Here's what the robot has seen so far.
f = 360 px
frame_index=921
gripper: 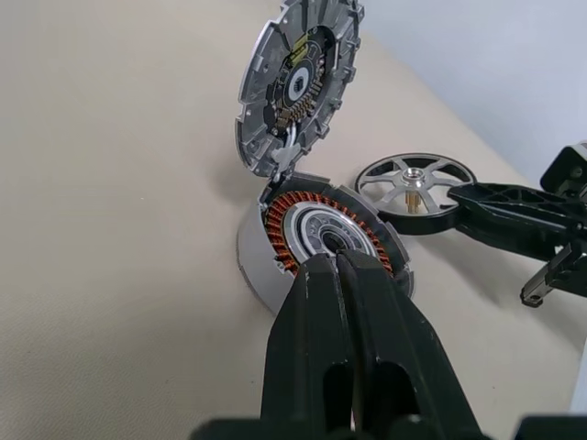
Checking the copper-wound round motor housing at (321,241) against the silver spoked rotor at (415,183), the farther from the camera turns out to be the silver spoked rotor.
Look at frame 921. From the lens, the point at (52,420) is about 101mm away.
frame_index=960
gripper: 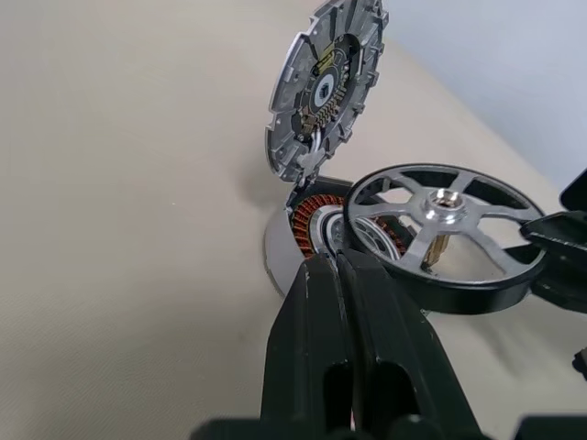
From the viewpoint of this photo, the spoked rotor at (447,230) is 143mm away.
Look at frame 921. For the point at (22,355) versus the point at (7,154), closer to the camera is the point at (22,355).
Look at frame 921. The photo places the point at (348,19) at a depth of 161mm.
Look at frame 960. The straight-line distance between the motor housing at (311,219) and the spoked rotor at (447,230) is 66mm.
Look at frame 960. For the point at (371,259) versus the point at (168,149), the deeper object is the point at (168,149).
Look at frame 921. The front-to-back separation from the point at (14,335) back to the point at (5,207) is 21mm.
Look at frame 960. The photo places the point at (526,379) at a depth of 227mm.
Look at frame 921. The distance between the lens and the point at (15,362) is 104mm.
